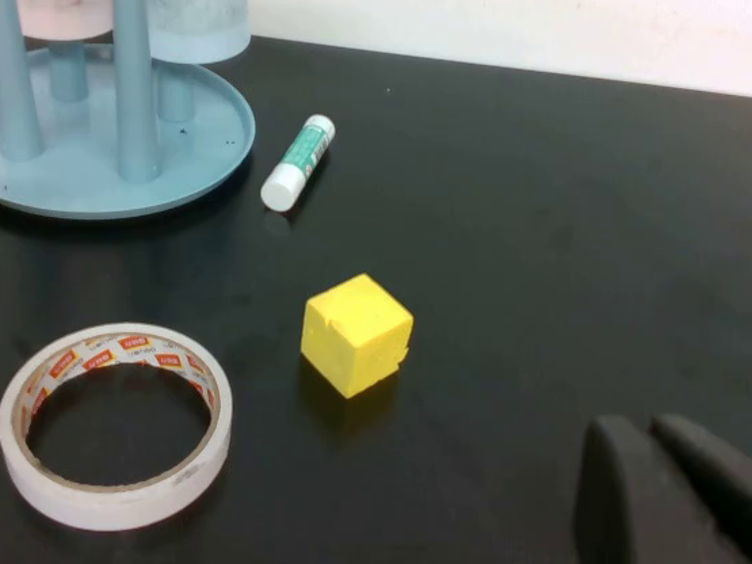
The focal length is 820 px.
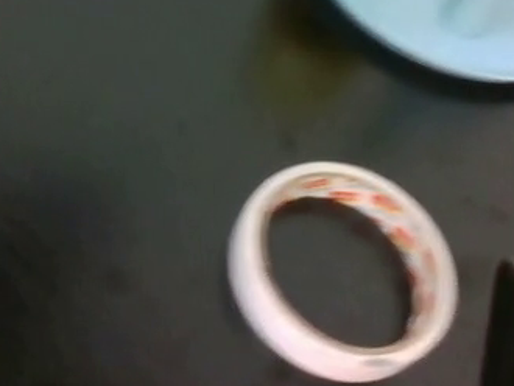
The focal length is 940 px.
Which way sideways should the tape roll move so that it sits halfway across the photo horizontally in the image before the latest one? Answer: Right
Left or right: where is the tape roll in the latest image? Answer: Right
